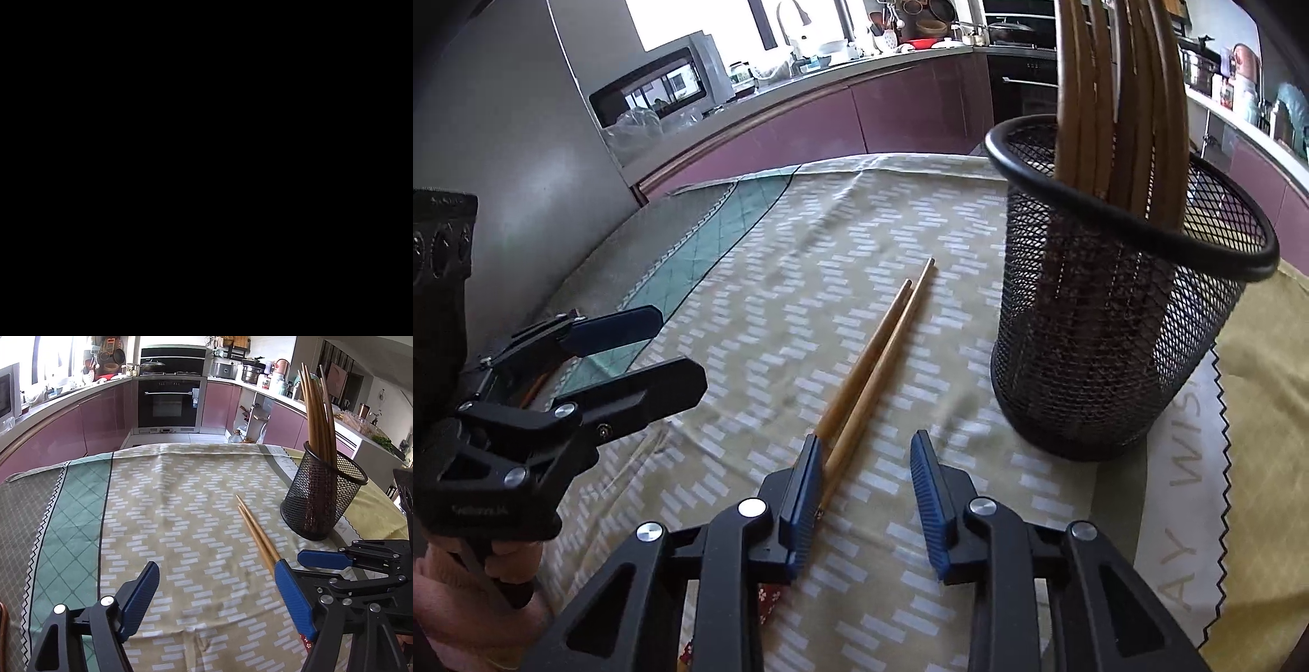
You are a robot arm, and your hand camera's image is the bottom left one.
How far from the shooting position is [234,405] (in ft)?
6.713

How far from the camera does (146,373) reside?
71.66 inches

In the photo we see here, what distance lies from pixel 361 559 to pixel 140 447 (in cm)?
34.4

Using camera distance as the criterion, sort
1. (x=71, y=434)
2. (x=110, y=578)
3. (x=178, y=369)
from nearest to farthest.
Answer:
(x=110, y=578) → (x=71, y=434) → (x=178, y=369)

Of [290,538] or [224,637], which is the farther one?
[290,538]

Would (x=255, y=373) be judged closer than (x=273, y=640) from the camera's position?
No

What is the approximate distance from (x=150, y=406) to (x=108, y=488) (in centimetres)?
221.2

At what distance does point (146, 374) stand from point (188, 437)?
3.331ft

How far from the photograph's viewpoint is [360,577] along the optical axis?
0.159m

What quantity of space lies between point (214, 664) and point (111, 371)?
281.5 centimetres

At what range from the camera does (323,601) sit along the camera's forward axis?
61 millimetres

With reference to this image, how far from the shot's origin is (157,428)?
2224 millimetres

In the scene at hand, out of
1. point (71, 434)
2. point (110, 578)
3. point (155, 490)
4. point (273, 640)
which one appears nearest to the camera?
point (273, 640)

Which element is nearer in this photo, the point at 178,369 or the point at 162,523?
the point at 162,523

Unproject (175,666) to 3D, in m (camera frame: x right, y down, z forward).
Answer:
(-0.025, 0.117, 0.094)

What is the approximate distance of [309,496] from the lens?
0.607 feet

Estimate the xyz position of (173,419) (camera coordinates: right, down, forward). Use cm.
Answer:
(-43.4, -109.4, 218.2)

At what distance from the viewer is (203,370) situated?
83.14 inches

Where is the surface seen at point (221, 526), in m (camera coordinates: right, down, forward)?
(0.016, 0.025, 0.205)

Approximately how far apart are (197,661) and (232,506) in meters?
0.179

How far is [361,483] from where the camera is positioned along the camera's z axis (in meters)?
0.141

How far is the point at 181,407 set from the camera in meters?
2.101

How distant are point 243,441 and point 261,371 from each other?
949 millimetres
